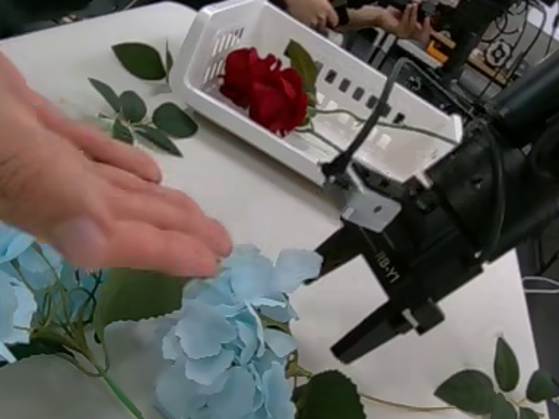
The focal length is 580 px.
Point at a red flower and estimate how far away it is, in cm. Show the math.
Position in the image: (272, 97)
Edge pixels: (225, 63), (305, 116)
Apparent size = √((305 - 225)² + (116 - 63)²) = 96 px
Physical size ≈ 12.8 cm
Distance = focal length × physical size / apparent size = 580 × 12.8 / 96 = 77.3 cm
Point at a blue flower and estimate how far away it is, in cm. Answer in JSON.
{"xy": [226, 380], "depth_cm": 35.2}
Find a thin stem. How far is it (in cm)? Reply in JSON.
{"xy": [121, 396], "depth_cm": 36.7}
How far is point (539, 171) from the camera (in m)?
0.38
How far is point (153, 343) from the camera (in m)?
0.42
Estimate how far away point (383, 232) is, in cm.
42.2
